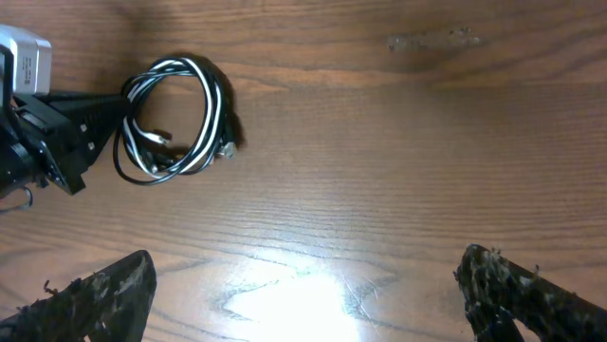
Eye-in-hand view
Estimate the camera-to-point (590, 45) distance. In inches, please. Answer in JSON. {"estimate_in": 10.4}
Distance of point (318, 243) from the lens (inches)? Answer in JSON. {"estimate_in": 12.0}
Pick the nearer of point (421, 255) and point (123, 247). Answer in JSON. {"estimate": "point (421, 255)"}
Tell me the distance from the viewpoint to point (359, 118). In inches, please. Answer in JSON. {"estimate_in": 11.8}
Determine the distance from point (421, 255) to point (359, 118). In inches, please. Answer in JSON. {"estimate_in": 5.6}
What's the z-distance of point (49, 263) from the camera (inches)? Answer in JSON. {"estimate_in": 14.4}
